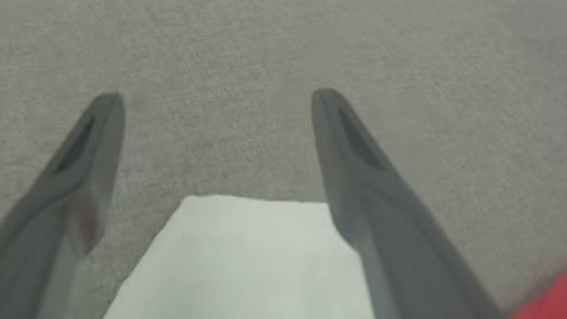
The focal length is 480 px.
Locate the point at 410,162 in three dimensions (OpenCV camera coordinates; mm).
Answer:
(67, 1, 263)

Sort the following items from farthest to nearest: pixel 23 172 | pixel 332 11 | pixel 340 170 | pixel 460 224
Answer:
pixel 332 11 → pixel 460 224 → pixel 23 172 → pixel 340 170

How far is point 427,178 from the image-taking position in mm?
262

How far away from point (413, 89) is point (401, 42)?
0.134 ft

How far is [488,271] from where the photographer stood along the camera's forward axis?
24.8 cm

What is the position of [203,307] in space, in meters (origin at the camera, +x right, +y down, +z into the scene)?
(-0.031, 0.056, 0.194)

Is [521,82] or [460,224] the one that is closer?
[460,224]

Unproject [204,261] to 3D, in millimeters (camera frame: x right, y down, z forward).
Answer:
(-32, 41, 201)

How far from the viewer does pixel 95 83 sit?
0.733 feet

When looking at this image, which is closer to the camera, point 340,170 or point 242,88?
point 340,170

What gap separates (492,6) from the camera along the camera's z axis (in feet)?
1.24

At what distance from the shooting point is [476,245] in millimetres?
254

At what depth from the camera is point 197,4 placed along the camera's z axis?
0.28 m

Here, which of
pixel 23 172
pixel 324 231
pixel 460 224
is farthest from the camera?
pixel 460 224

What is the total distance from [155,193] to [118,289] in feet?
0.13

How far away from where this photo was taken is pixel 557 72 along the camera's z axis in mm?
356

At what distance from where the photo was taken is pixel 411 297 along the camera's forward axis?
0.07 meters

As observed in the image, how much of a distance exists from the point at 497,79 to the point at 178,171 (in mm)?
228

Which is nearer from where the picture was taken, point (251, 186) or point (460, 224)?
point (251, 186)

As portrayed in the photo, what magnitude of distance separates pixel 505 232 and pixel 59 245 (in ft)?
0.80

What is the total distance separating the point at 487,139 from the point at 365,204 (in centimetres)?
23.8

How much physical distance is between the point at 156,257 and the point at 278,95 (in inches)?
4.20

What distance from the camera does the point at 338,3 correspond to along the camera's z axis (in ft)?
1.04
